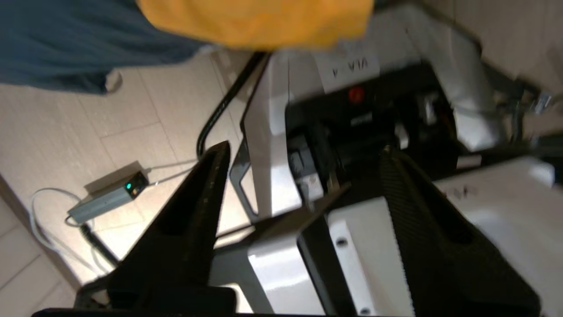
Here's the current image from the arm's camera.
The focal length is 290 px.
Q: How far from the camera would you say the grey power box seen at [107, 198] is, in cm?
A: about 95.8 cm
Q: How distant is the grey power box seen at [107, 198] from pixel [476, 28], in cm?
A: about 123.0 cm
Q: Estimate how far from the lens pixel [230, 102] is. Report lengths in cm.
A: about 86.2 cm
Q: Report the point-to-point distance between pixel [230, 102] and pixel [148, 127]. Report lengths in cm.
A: about 28.7 cm
